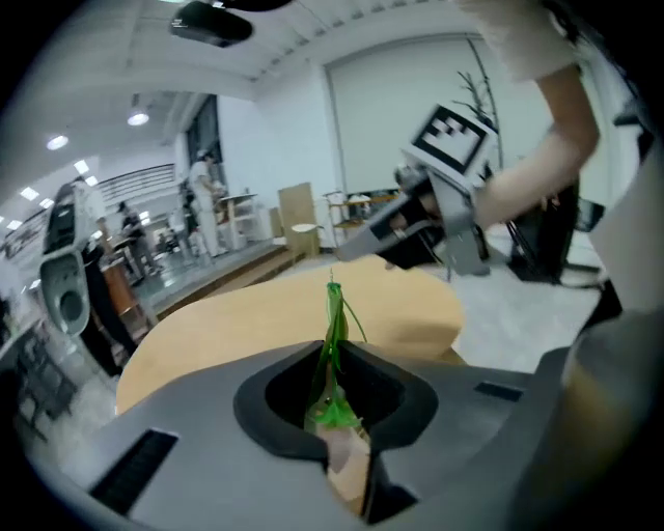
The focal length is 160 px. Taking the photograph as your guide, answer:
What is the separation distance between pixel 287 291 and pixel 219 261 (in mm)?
1795

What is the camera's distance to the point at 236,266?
1753 millimetres

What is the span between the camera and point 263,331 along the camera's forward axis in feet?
1.15

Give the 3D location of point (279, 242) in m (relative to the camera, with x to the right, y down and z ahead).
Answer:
(-0.823, -0.383, 2.442)

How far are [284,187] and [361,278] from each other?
2.10 metres

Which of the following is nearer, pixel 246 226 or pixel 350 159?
pixel 350 159

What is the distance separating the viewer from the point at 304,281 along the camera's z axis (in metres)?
0.55

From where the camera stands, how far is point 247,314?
0.41 meters

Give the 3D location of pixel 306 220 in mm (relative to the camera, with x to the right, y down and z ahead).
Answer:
(-334, -626, 2093)

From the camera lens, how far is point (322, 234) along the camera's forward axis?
82.91 inches

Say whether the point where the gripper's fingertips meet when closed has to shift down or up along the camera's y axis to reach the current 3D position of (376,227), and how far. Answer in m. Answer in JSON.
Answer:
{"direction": "up", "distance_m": 0.092}

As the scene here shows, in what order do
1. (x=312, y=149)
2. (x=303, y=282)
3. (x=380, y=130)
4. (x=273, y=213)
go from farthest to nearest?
1. (x=273, y=213)
2. (x=312, y=149)
3. (x=380, y=130)
4. (x=303, y=282)

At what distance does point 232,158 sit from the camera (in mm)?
2374

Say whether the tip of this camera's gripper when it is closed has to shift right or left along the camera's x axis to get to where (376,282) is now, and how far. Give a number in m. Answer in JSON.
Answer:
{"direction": "right", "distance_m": 0.130}

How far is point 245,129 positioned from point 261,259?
7.551ft

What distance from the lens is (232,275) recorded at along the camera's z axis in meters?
1.62

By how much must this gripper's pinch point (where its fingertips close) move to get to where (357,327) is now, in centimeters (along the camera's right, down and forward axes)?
(4.8, 7.7, 21.1)

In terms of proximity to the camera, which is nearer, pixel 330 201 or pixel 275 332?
pixel 275 332

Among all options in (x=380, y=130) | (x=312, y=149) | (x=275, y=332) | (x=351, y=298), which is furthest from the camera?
(x=312, y=149)

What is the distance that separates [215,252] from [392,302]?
2538 millimetres

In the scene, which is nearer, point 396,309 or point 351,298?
point 396,309

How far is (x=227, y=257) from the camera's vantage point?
1851mm

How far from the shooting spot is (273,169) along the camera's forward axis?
6.705 ft

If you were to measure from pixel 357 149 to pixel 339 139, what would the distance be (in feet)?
0.92

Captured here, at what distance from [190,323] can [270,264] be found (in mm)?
1513

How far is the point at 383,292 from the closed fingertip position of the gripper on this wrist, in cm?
33.6

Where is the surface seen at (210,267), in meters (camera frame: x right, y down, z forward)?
(-1.475, 0.012, 1.651)
